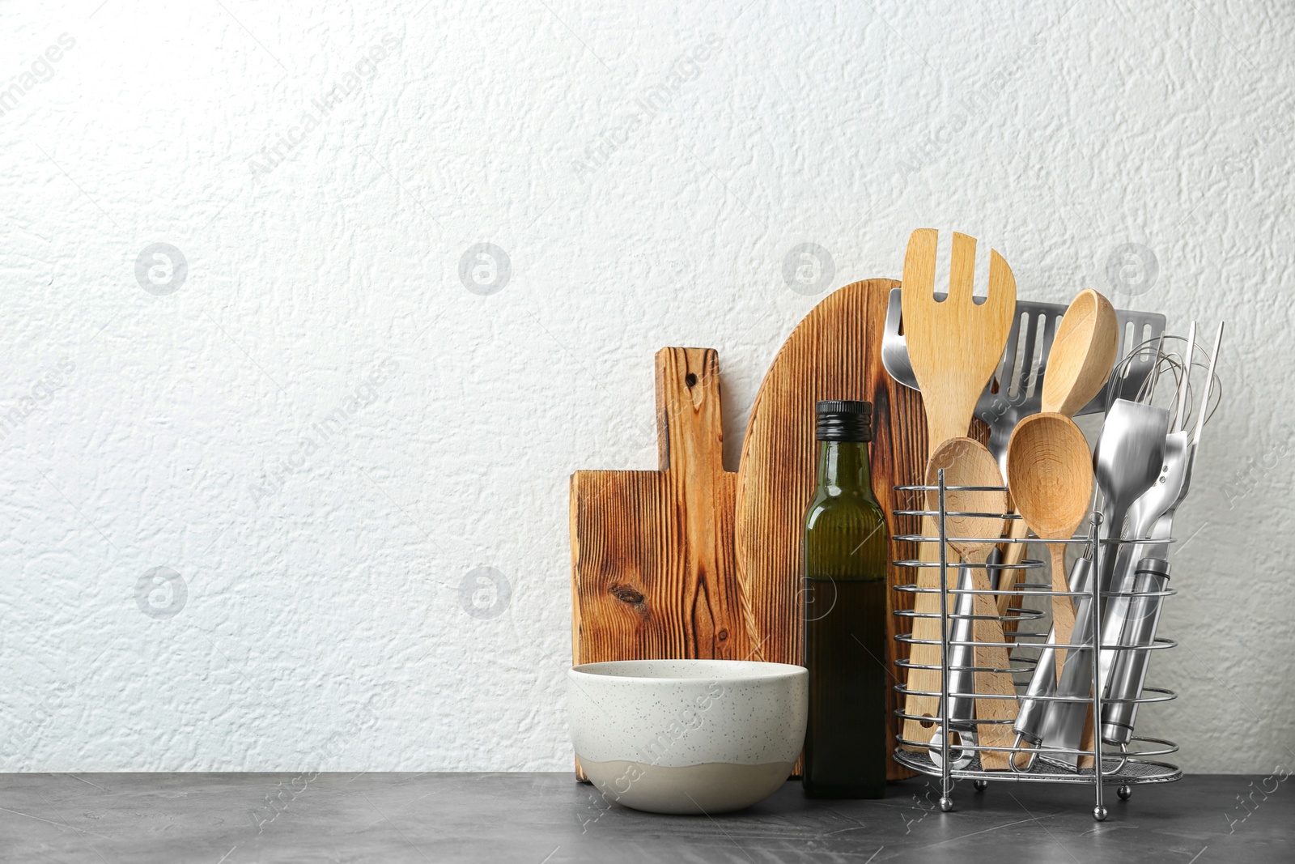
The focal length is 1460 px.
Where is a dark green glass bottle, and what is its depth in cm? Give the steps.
Pixel: (847, 611)
Endpoints: (843, 402), (847, 794)
Apparent size = √((847 - 843)² + (794 - 402)²) = 392 px
Physical size ≈ 24.4 cm
Distance = focal length · physical size / apparent size = 1460 · 24.4 / 392 = 90.9 cm
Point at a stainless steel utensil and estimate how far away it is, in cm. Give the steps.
Pixel: (1150, 570)
Endpoints: (1107, 741), (1220, 325)
Apparent size = √((1220 - 1107)² + (741 - 325)²) = 431 px
Physical size ≈ 26.4 cm
Distance = focal length · physical size / apparent size = 1460 · 26.4 / 431 = 89.4 cm
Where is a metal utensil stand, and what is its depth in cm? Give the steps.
Pixel: (1022, 751)
Endpoints: (906, 487), (1105, 816)
Apparent size = √((1105 - 906)² + (816 - 487)²) = 385 px
Physical size ≈ 23.3 cm
Distance = focal length · physical size / apparent size = 1460 · 23.3 / 385 = 88.4 cm
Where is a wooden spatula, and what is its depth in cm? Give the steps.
Pixel: (948, 399)
Endpoints: (917, 738), (960, 236)
Apparent size = √((960 - 917)² + (738 - 236)²) = 504 px
Physical size ≈ 32.6 cm
Distance = focal length · physical size / apparent size = 1460 · 32.6 / 504 = 94.4 cm
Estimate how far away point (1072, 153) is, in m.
1.03
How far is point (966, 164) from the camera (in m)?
1.02
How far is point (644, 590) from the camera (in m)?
0.96
